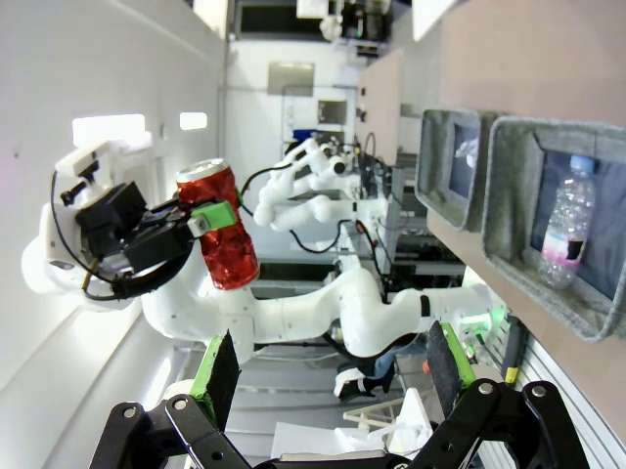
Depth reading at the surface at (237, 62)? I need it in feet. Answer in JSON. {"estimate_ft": 18.0}
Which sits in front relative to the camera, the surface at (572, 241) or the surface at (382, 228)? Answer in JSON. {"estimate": "surface at (572, 241)"}
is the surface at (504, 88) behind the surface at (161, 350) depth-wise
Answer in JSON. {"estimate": false}
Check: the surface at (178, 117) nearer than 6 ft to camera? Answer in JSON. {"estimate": false}
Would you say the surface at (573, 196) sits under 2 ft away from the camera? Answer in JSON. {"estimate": true}
